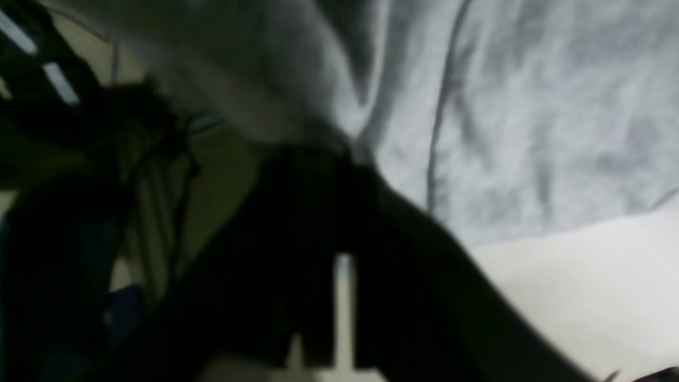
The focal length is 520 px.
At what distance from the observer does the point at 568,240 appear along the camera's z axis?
0.30 meters

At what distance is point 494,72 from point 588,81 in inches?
1.92

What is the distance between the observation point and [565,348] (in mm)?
443

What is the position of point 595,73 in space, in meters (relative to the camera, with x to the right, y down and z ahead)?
(0.096, -0.044, 0.199)

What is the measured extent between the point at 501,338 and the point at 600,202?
0.740 ft

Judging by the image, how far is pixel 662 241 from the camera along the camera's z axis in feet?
1.15

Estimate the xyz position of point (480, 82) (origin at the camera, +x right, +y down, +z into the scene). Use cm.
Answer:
(4.7, -3.6, 17.6)

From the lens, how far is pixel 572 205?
0.835ft

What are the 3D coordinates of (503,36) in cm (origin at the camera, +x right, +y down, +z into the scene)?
(5.2, -4.9, 16.8)

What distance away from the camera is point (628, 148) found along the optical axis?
0.775ft

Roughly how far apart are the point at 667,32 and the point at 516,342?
17.8 centimetres

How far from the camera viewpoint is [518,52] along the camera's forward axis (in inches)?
6.92

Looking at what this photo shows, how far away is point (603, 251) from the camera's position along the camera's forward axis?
1.074ft

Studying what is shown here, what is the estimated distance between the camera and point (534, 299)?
34.2cm

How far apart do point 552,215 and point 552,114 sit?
0.215 ft

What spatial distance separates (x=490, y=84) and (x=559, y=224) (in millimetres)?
113

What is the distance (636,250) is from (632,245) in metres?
0.01

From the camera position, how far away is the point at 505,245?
0.28m
